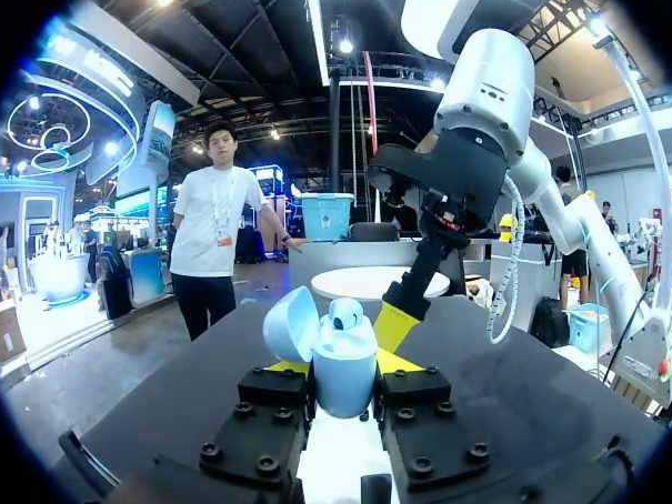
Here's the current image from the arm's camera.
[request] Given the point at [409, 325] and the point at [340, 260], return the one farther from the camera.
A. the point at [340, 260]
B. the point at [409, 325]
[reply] A. the point at [340, 260]
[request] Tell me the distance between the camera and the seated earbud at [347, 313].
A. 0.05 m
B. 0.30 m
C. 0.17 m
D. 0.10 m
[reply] D. 0.10 m
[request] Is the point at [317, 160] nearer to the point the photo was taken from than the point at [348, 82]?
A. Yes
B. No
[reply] B. No
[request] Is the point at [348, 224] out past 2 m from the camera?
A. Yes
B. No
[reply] B. No
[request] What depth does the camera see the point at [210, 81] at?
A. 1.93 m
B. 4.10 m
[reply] B. 4.10 m
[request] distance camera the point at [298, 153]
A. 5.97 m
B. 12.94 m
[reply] A. 5.97 m
